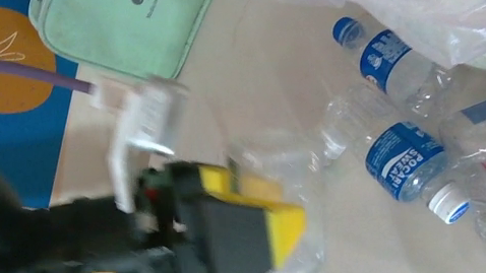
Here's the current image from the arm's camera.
Prompt: How wide must the gripper open to fit around the white cap at (449, 204)?
Response: 2.8cm.

Prompt: How much distance separates the camera from the white-capped bottle at (402, 155)?
Response: 33.9cm.

Prompt: Say how far the white cap at (449, 204) is from the white-capped bottle at (402, 155).
Response: 5.5cm.

